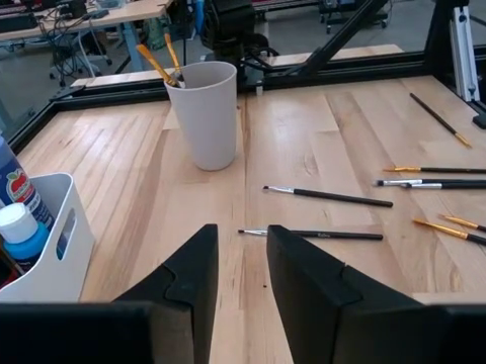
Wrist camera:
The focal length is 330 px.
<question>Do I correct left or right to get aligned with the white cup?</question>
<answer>left</answer>
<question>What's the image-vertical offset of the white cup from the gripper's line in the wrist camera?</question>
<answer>7 mm up</answer>
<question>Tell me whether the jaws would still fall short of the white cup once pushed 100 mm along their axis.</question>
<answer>yes</answer>
